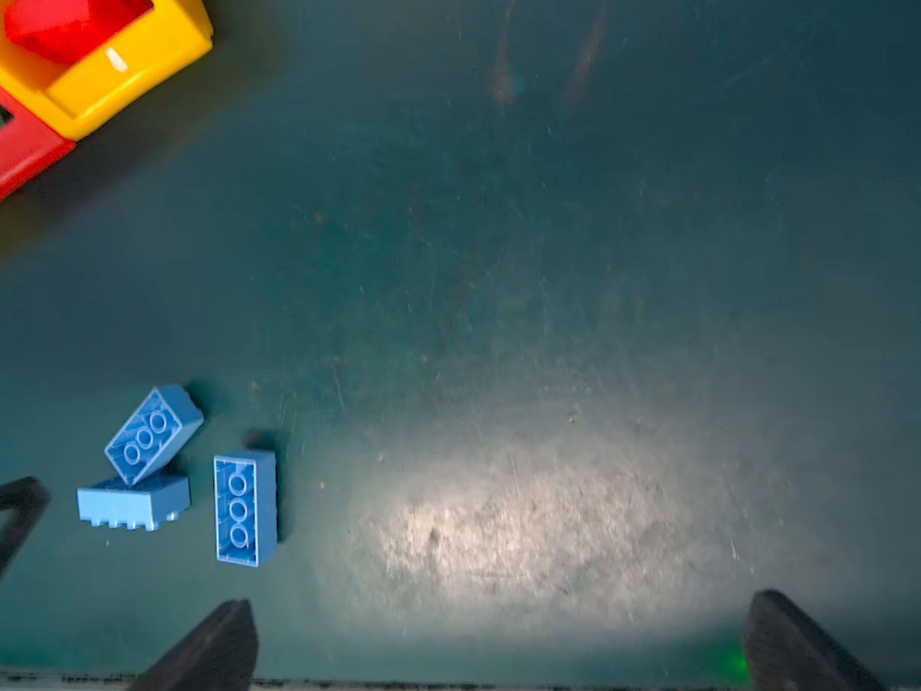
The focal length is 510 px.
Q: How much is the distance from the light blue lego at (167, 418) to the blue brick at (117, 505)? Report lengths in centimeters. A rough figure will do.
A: 7
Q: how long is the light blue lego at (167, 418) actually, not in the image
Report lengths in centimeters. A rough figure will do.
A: 7
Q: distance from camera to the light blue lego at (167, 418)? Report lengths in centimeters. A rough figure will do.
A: 33
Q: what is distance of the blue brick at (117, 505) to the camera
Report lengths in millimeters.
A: 337
